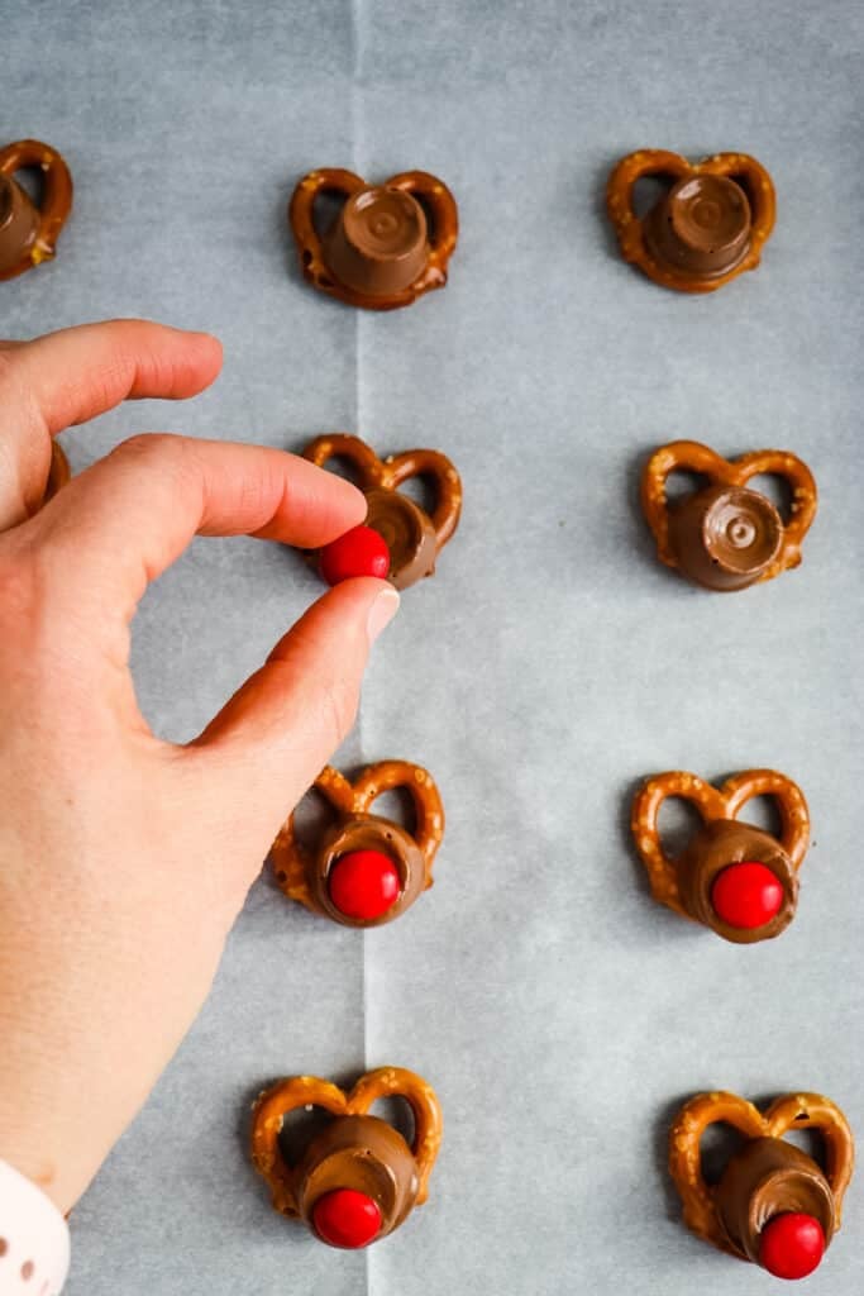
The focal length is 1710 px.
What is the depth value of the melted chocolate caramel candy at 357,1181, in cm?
roughly 38.5 centimetres

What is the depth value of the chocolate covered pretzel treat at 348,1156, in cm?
roughly 38.7 centimetres

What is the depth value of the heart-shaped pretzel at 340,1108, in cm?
roughly 39.9 centimetres

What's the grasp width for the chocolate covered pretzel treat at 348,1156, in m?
roughly 0.042 metres

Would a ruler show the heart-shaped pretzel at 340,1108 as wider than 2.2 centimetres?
yes

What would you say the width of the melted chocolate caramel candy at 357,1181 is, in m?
roughly 0.030 metres

